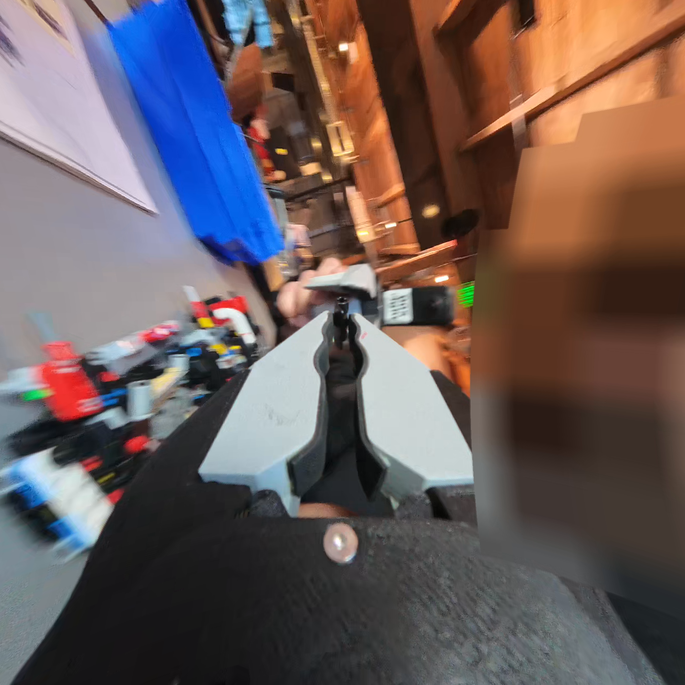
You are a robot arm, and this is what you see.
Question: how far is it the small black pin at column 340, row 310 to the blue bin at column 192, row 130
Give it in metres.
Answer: ~0.392m

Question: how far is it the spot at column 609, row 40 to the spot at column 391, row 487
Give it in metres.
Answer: ~3.564m

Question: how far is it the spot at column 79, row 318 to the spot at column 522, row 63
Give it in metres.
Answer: ~4.146m

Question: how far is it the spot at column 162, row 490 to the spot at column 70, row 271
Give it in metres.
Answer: ~0.166m

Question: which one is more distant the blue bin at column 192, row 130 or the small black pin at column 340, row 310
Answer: The blue bin

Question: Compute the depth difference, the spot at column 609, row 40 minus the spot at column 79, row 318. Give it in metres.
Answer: ~1.927m

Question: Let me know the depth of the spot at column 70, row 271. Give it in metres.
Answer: ~0.160m

